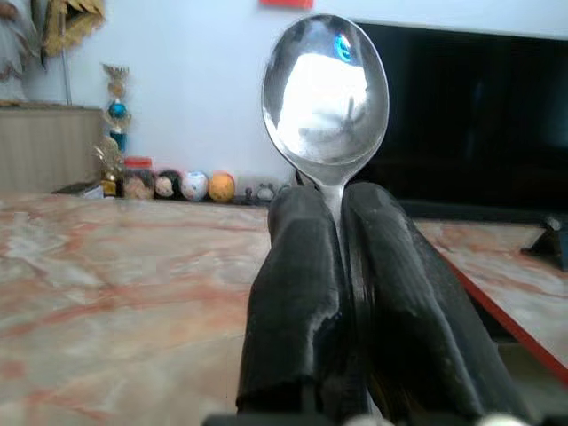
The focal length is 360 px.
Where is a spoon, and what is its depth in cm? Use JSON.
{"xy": [324, 84], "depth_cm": 11.3}
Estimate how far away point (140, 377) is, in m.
0.29
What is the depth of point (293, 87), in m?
0.11
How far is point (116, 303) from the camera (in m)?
0.40
